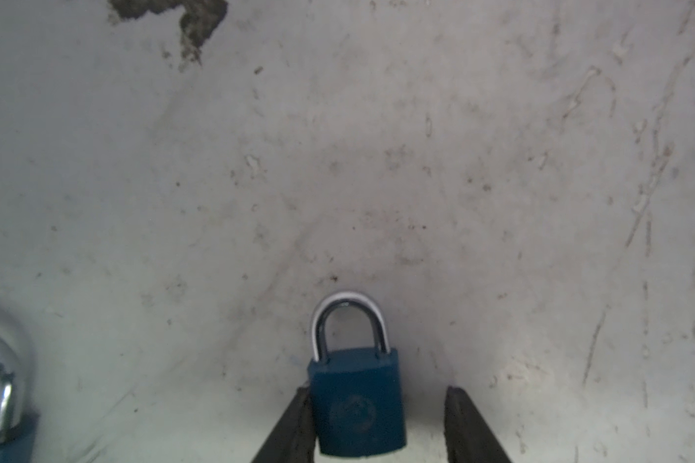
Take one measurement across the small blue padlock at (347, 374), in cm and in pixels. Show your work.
Real span ≈ 2.4 cm
Edge pixels: (309, 378), (398, 369)
Span in pixels = √((398 - 309)² + (378 - 369)²) = 89 px
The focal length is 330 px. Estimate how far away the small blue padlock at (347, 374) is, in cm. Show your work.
Depth = focal length × real span / span in pixels = 330 × 2.4 / 89 = 8.9 cm
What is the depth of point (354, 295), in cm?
9.4
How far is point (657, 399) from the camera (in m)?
0.092
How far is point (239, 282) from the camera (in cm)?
9.7
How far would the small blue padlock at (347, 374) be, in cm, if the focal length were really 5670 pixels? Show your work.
Depth = focal length × real span / span in pixels = 5670 × 2.4 / 89 = 152.9 cm
